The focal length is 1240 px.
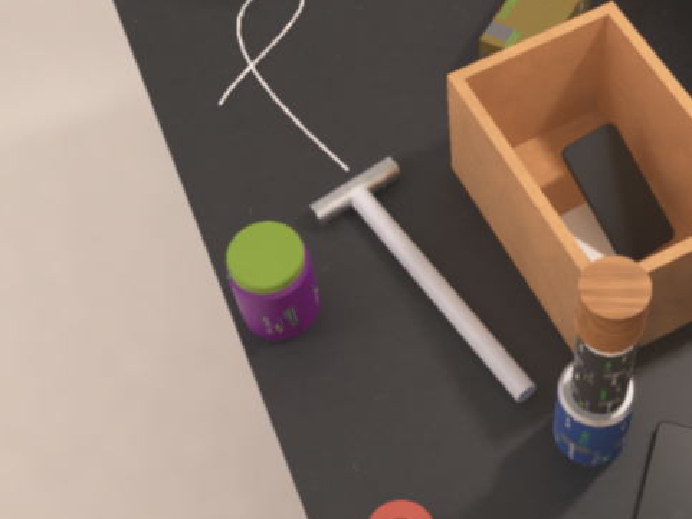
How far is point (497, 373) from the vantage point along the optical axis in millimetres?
1285

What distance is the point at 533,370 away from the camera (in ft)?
4.27

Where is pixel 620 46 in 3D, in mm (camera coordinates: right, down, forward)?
(294, -228, 1322)

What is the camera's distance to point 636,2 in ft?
5.04

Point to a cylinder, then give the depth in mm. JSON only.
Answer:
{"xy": [612, 304], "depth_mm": 990}

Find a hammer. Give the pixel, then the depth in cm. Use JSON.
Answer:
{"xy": [420, 269], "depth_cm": 134.9}

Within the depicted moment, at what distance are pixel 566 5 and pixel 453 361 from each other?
45.5 cm

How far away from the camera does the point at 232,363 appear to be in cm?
221.8

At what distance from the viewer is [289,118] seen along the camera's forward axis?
4.927 feet

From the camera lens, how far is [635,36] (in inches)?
51.02

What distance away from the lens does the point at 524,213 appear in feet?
4.11

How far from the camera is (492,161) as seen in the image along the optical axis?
127.8 cm

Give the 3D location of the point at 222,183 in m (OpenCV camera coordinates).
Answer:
(-0.145, -0.089, 1.464)

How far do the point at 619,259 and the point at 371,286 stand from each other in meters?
0.41
